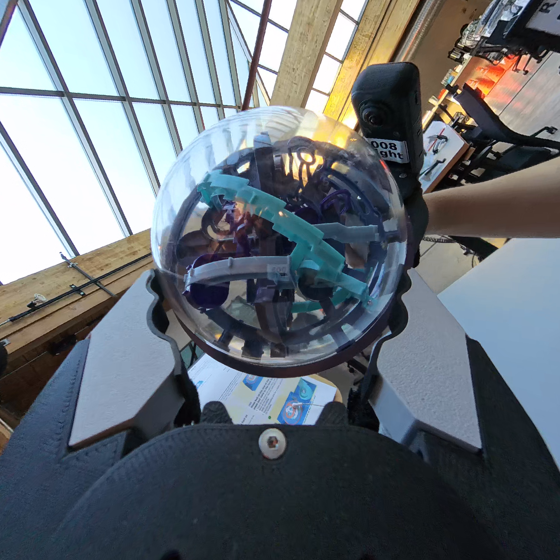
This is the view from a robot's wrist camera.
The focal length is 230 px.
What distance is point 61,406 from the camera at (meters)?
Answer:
0.061 meters
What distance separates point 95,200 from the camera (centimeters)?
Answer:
354.6 centimeters
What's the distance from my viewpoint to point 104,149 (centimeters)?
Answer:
355.9 centimeters
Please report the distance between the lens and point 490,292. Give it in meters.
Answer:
0.527 meters
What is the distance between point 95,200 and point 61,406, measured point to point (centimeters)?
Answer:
459.1 centimeters
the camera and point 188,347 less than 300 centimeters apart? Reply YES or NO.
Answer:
NO
